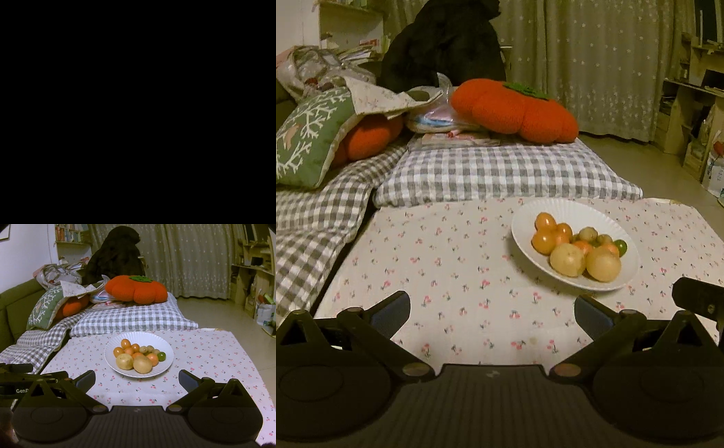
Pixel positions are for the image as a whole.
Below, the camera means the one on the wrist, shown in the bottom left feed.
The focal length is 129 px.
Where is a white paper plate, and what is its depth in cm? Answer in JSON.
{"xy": [155, 338], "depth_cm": 45.4}
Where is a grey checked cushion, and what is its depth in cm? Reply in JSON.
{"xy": [134, 318], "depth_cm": 56.8}
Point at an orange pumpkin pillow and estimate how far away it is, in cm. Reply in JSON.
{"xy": [136, 290], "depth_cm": 61.2}
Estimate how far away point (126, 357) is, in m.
0.337
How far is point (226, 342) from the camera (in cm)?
41.7
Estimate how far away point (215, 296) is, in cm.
184.6
